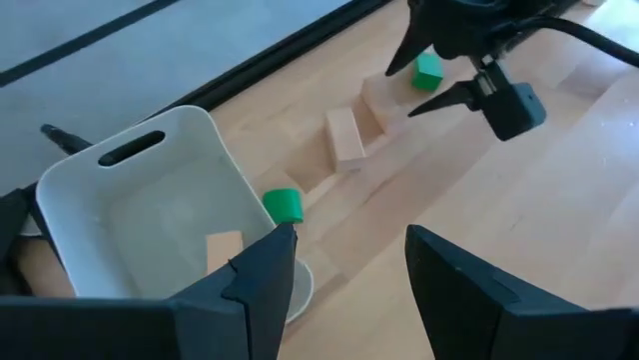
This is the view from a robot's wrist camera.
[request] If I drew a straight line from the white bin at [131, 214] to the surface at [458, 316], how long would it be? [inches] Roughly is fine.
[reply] 13
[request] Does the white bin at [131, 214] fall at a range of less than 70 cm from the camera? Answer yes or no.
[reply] Yes
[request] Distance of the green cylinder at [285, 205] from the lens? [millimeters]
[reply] 316
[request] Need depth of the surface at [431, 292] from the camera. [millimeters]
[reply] 85
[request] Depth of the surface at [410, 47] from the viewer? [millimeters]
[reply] 317
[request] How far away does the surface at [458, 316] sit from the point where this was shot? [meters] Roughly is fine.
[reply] 0.07
